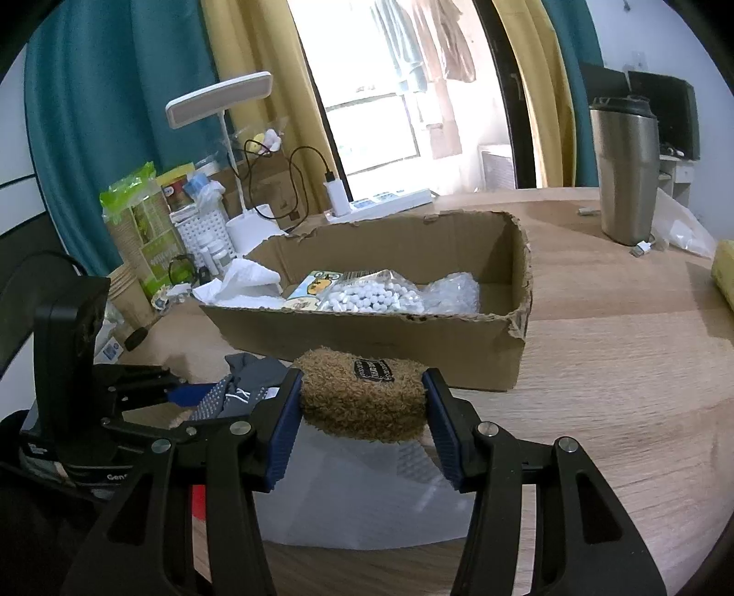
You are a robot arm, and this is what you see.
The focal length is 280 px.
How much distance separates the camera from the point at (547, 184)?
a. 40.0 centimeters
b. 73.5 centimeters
b.
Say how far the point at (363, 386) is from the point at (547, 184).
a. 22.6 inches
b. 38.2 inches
b.
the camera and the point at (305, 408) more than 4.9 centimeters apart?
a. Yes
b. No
a.
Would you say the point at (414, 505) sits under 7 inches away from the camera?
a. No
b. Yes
b.
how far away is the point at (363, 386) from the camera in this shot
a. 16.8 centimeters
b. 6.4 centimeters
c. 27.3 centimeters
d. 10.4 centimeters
d.
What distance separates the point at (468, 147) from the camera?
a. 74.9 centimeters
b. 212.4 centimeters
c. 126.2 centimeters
b.
